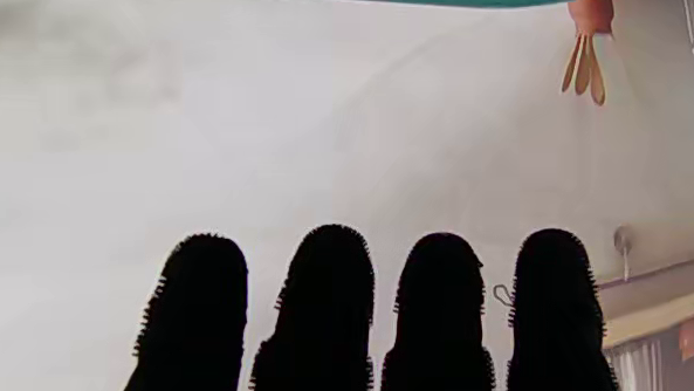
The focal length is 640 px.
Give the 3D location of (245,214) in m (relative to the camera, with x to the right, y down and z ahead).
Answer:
(-0.079, 0.016, 0.525)

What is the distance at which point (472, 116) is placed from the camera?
0.626m

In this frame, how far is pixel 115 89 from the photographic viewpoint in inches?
19.05

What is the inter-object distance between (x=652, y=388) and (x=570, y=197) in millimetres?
277

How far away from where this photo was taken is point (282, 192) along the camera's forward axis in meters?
0.539

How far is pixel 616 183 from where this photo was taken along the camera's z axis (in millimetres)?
712

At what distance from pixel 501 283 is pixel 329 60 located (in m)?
0.274

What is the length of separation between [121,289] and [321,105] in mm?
216

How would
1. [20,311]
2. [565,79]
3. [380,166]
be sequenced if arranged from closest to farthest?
[20,311] → [380,166] → [565,79]

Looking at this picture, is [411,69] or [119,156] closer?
[119,156]

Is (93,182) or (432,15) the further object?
(432,15)

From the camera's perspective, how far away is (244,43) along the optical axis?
20.84 inches

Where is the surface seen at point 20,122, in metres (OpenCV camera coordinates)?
(-0.213, -0.047, 0.456)

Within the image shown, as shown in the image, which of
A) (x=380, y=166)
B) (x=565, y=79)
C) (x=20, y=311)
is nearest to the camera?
(x=20, y=311)

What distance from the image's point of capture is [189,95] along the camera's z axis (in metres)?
0.508

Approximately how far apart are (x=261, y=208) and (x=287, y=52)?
0.132 meters

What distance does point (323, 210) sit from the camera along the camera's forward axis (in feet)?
1.817

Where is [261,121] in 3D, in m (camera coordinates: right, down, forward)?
(-0.066, -0.059, 0.534)

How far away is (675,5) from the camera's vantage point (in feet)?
2.566

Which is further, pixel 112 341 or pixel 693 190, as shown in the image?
pixel 693 190

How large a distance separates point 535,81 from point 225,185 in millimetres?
348

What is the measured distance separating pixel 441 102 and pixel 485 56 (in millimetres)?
74

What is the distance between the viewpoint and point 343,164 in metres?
0.563
